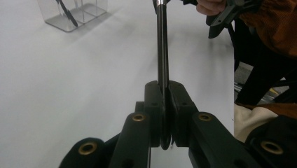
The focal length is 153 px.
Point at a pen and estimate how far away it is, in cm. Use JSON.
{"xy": [162, 45], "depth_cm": 10.9}
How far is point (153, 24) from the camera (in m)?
0.364
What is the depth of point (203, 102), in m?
0.236
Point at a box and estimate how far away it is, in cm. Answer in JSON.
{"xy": [75, 13], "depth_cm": 27.0}
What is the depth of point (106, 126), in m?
0.178
